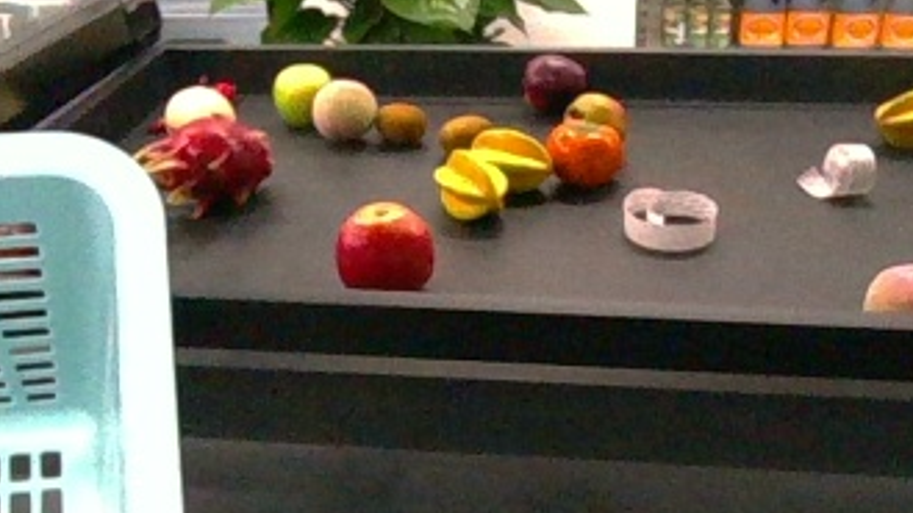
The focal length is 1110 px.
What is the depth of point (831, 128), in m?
1.403
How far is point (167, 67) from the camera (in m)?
1.554
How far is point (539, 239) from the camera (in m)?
1.167
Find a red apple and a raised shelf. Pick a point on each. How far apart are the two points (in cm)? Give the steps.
Red apple: at (384, 248), depth ≈ 104.3 cm
Raised shelf: at (722, 275), depth ≈ 109.0 cm
Difference across the image ≈ 32.9 cm
Depth difference = 109.0 − 104.3 = 4.7 cm
Straight-line distance = √(difference across the image² + depth difference²) = √(32.9² + 4.7²) = 33.2 cm
